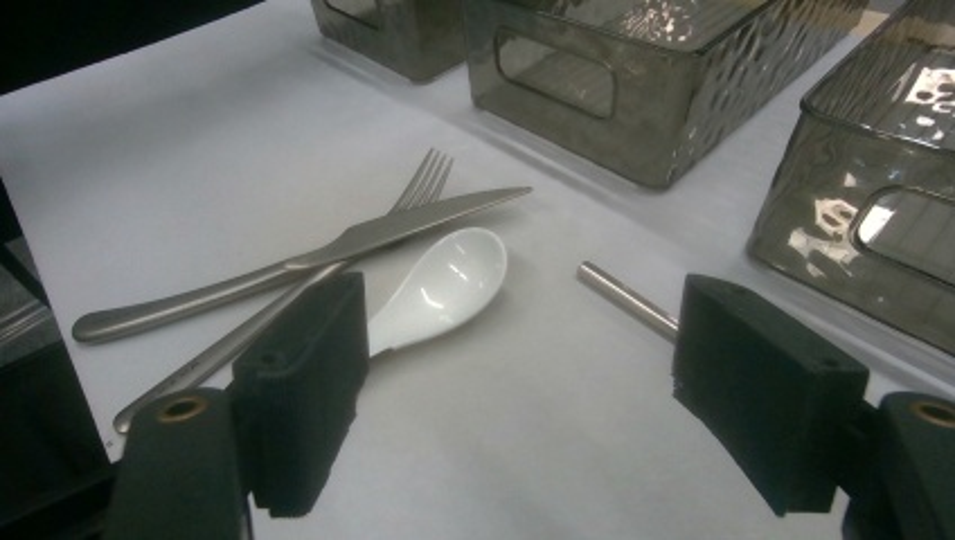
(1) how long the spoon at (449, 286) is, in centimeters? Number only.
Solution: 7.0
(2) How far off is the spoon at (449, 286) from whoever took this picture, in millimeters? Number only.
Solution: 216
